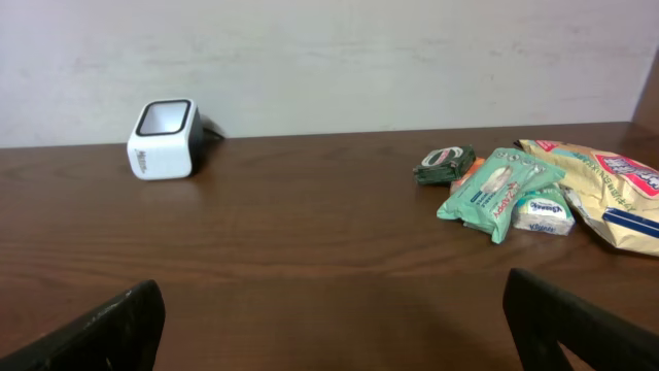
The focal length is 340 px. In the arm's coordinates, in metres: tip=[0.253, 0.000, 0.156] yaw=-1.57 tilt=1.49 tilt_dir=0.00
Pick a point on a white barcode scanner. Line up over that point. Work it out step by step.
White barcode scanner: pixel (166, 140)
Spot straight below the gripper: below the picture
Error right in the picture ≈ -0.231 m
Error up in the picture ≈ 0.370 m
Picture right, in the arm's axes = (cos(yaw), sin(yaw)) = (cos(-1.57), sin(-1.57)) = (0.001, -1.000)
Picture up, in the arm's axes = (-sin(yaw), cos(yaw)) = (1.000, 0.001)
Move = error right × picture right + error up × picture up = -0.231 × (0.001, -1.000) + 0.370 × (1.000, 0.001) = (0.370, 0.231) m
Goal = tip + move = (0.253, 0.000) + (0.370, 0.231) = (0.623, 0.231) m
Length of the move = √(0.370² + 0.231²) = 0.436 m
Lined up to begin with (within 0.02 m)? 0.436 ≥ 0.02, so no
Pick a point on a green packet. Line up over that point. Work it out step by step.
Green packet: pixel (513, 173)
Spot straight below the gripper: below the picture
Error right in the picture ≈ 0.199 m
Error up in the picture ≈ 0.258 m
Picture right, in the arm's axes = (cos(yaw), sin(yaw)) = (cos(-1.57), sin(-1.57)) = (0.001, -1.000)
Picture up, in the arm's axes = (-sin(yaw), cos(yaw)) = (1.000, 0.001)
Move = error right × picture right + error up × picture up = 0.199 × (0.001, -1.000) + 0.258 × (1.000, 0.001) = (0.258, -0.199) m
Goal = tip + move = (0.253, 0.000) + (0.258, -0.199) = (0.511, -0.199) m
Length of the move = √(0.258² + (-0.199)²) = 0.326 m
Lined up to begin with (within 0.02 m)? 0.326 ≥ 0.02, so no
